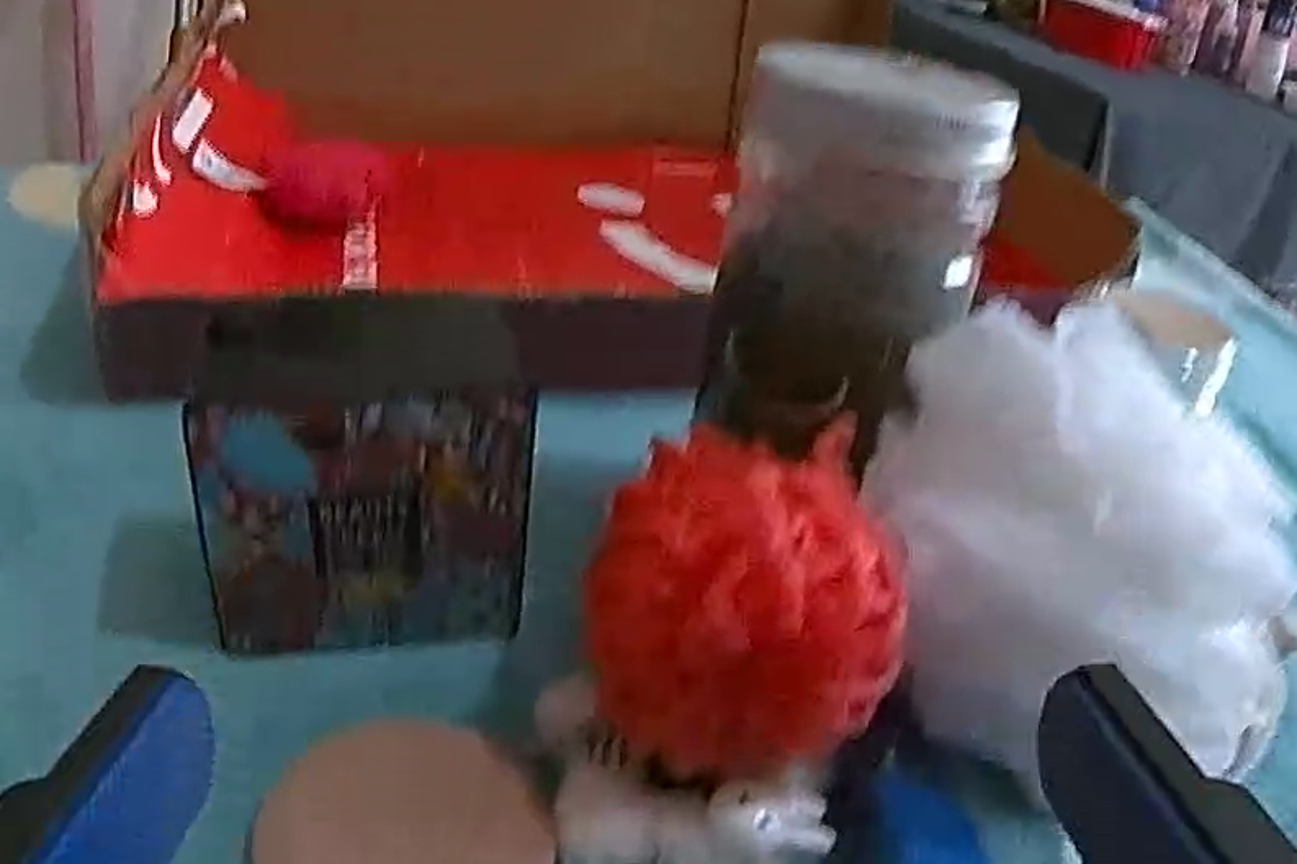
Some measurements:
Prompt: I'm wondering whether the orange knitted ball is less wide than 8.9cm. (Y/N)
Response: Y.

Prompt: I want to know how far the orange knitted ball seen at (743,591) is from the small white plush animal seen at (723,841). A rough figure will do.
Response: Approx. 5cm.

